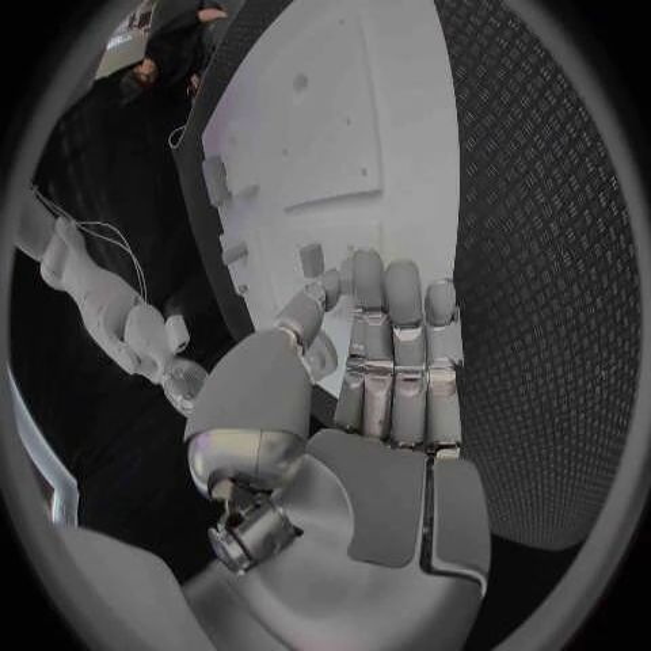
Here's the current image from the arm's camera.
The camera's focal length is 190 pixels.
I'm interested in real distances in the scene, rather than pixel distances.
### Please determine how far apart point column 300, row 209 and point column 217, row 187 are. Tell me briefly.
approx 16.7 cm

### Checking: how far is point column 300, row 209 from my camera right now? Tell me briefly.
Looks like 16.8 cm.

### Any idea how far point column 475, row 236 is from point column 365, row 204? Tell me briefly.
It comes to 8.1 cm.

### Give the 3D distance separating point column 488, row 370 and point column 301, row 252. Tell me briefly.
About 17.9 cm apart.

